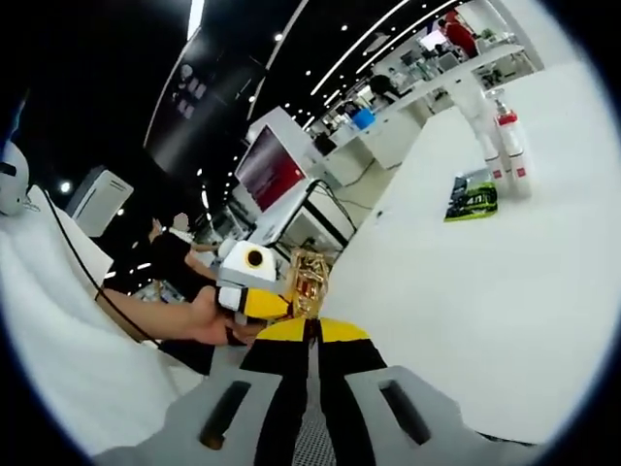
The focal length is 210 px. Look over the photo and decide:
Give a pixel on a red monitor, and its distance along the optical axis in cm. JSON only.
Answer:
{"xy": [264, 160], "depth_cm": 68.0}

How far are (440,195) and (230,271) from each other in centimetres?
45.4

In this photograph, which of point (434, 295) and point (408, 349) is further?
point (434, 295)

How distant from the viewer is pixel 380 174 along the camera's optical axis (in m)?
3.031

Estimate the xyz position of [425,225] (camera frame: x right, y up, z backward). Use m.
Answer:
(0.237, 0.008, -0.385)

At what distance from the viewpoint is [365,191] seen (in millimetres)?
2953

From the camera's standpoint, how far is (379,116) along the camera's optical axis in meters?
2.697

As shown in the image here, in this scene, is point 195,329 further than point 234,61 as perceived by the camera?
No

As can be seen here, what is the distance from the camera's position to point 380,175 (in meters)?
3.003

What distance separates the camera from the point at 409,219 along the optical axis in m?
0.439

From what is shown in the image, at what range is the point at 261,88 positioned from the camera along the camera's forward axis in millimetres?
3260

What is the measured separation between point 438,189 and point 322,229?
1.692 meters

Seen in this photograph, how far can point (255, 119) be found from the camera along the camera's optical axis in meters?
4.283

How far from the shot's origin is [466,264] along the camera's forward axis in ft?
0.796

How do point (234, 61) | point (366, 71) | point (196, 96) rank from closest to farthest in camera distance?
point (234, 61)
point (196, 96)
point (366, 71)

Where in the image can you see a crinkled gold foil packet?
[309, 282]

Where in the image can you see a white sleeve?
(58,330)

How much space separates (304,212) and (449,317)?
1.864 m

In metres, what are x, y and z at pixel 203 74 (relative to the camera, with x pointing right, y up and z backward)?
(-0.351, 0.500, -0.446)

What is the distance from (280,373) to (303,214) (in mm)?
1994

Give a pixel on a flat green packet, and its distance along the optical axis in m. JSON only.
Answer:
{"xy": [473, 193], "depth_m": 0.314}
